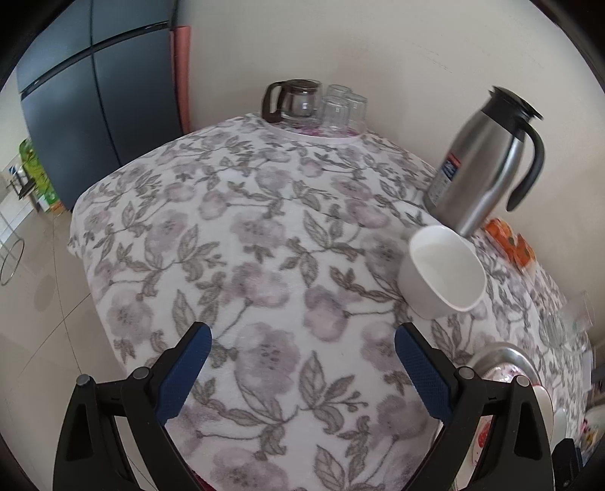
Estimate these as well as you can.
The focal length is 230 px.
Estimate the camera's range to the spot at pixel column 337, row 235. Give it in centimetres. 30.5
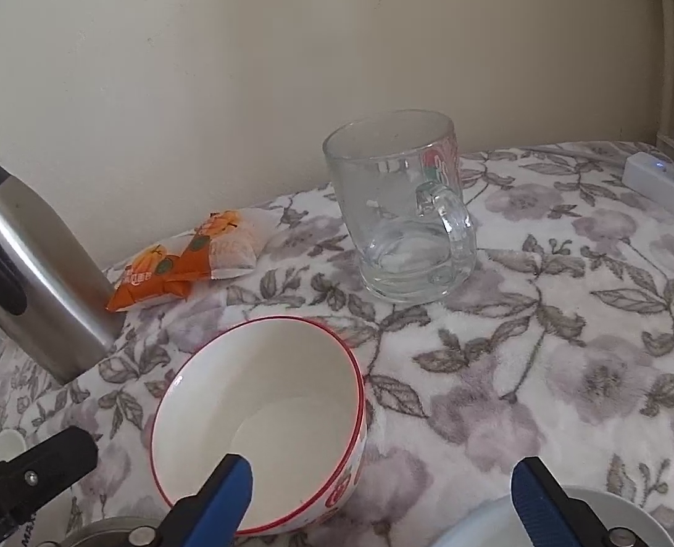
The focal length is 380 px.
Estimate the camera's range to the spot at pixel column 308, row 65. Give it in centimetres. 38.7
